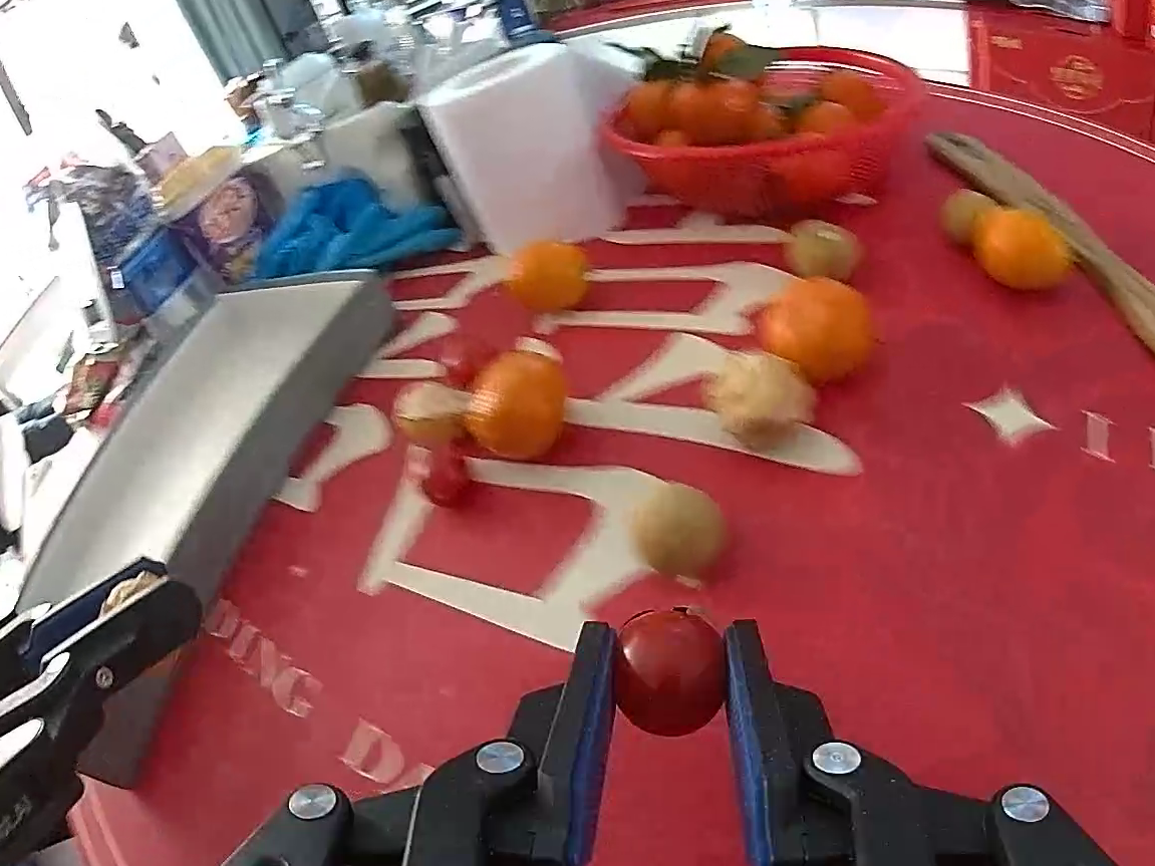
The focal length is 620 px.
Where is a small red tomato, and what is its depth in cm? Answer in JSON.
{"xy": [670, 670], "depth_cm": 10.0}
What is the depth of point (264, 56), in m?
1.630
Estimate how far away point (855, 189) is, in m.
0.263
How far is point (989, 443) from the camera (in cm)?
17.9
